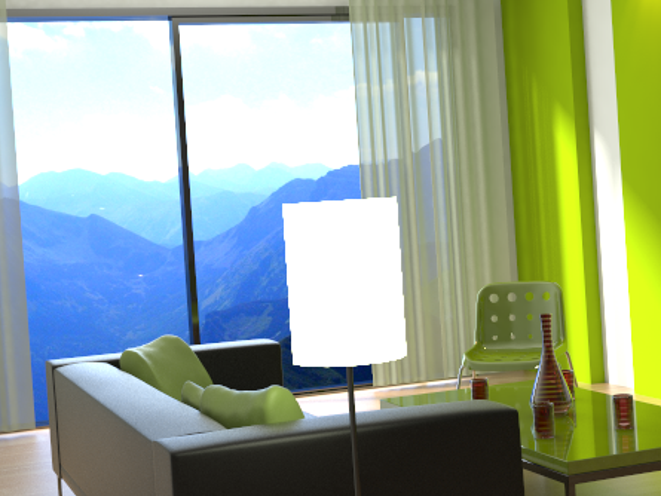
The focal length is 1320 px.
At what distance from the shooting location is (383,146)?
8.42 m

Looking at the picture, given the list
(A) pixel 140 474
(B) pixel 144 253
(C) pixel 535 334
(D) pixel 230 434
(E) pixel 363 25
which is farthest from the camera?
(B) pixel 144 253

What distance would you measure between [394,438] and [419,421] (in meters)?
0.09

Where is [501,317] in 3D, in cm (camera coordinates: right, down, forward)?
(88, 36, 677)

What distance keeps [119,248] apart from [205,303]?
111cm

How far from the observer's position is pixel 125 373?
5.18 meters

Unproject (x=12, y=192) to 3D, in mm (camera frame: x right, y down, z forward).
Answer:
(-1832, -323, 7680)

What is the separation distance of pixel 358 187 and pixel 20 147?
3618 millimetres

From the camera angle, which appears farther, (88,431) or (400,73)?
(400,73)

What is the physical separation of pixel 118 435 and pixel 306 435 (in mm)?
883

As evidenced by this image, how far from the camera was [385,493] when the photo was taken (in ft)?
11.8

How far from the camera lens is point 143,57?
46.8ft

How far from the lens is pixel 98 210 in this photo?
14172 millimetres

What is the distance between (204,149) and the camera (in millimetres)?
14434

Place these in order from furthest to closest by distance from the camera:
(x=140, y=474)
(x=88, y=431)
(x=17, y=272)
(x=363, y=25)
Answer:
(x=363, y=25) > (x=17, y=272) > (x=88, y=431) > (x=140, y=474)

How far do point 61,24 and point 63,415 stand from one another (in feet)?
30.5

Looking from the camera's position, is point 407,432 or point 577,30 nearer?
point 407,432

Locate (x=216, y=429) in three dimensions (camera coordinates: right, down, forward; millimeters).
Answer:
(-321, 512, 3740)

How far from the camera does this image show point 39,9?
783 centimetres

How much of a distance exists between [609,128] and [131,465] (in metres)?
4.68

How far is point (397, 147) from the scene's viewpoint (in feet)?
27.7

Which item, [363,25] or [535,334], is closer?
[535,334]

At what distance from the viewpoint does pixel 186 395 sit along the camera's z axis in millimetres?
4424
